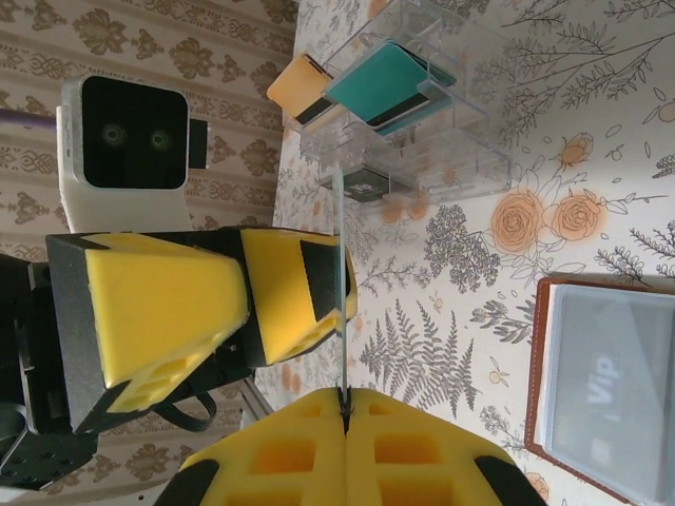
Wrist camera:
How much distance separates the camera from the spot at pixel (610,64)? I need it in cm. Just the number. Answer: 22.3
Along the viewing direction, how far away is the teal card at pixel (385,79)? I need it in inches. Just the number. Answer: 10.3
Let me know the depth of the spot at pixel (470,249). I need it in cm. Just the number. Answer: 30.3
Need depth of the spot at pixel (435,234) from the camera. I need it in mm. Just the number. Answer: 340
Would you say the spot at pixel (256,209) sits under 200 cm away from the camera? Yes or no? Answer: yes
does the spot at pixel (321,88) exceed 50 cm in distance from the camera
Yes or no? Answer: no
